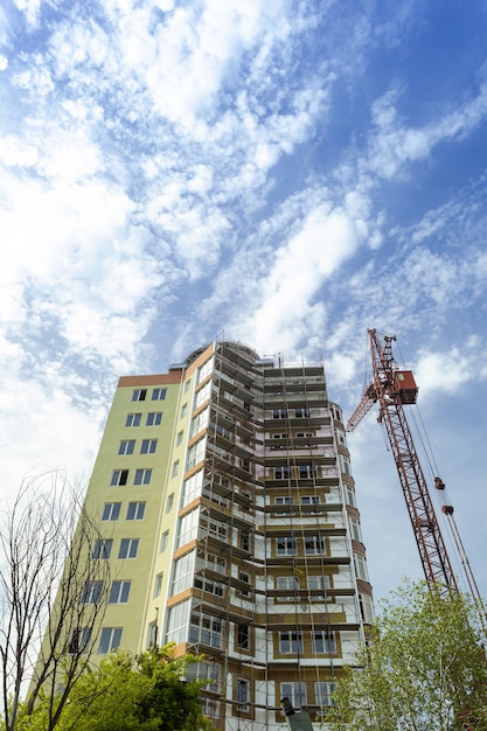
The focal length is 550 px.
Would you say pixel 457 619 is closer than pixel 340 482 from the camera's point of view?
Yes

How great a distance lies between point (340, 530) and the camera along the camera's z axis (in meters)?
35.8

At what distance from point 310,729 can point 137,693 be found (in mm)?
10777

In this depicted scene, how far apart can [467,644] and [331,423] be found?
21.9 m

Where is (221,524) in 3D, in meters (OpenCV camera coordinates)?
(-1.42, 10.18, 34.94)

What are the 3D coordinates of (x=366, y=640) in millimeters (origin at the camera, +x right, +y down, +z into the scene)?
(7060, 15834, 31484)

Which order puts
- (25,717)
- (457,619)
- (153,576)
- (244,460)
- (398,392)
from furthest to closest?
(398,392) → (244,460) → (153,576) → (457,619) → (25,717)

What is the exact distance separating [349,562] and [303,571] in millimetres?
3010

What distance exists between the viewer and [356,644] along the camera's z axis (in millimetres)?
31391

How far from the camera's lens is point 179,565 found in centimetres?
3259

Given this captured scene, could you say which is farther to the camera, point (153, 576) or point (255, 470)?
point (255, 470)

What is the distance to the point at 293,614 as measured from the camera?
33.0m

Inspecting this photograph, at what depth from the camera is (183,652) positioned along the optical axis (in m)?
27.9

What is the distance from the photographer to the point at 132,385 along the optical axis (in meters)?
45.5

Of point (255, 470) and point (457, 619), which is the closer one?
point (457, 619)

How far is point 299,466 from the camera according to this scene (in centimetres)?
4075

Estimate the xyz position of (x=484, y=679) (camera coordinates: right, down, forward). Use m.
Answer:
(9.33, 12.16, 21.20)

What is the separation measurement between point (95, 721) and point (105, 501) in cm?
2096

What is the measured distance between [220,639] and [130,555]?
7.92m

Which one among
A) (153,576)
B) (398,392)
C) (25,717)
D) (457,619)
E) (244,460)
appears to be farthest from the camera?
(398,392)

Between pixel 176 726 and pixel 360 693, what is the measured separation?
24.9ft

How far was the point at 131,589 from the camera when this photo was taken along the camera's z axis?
3312 centimetres

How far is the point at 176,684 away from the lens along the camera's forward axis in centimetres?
2069
